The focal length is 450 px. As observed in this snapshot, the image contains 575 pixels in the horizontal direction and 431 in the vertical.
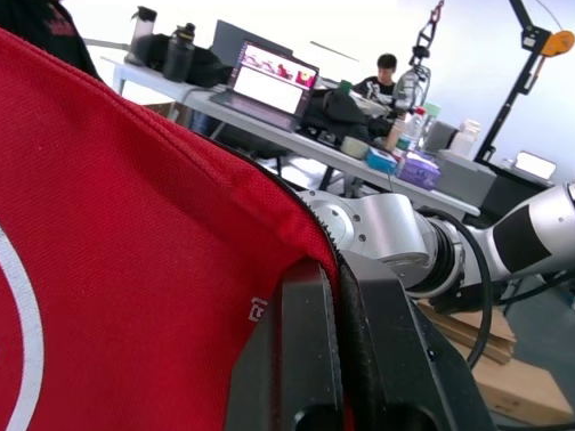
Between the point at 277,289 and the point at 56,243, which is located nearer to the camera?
the point at 277,289

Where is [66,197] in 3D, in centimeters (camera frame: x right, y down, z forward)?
(-5.2, -0.4, 10.6)

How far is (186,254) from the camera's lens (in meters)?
0.10

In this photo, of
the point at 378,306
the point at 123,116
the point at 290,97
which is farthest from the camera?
the point at 290,97

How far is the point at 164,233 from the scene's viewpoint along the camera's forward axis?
0.10m

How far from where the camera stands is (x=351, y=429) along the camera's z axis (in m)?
0.07

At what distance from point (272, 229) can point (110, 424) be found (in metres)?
0.07

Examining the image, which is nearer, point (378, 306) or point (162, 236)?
point (378, 306)

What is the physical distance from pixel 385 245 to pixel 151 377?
24.0cm

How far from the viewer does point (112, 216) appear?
0.10 metres

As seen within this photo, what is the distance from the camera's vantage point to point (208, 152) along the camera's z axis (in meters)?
0.10

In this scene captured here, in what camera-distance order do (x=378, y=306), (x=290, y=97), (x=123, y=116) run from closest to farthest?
(x=378, y=306)
(x=123, y=116)
(x=290, y=97)

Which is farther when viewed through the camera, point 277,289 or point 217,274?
point 217,274

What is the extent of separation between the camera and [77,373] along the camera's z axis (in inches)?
4.54

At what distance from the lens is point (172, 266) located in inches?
4.15

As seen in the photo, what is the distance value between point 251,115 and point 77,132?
1.27 metres

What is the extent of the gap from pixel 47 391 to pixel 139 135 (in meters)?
0.08

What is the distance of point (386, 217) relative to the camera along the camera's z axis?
0.33m

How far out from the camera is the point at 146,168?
3.93 inches

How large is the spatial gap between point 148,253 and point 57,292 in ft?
0.09

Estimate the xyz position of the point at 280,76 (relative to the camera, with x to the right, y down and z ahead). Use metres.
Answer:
(-0.025, -0.459, 1.491)

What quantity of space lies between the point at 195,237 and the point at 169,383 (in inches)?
1.52

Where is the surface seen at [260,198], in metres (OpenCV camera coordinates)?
(-0.006, -0.003, 0.094)
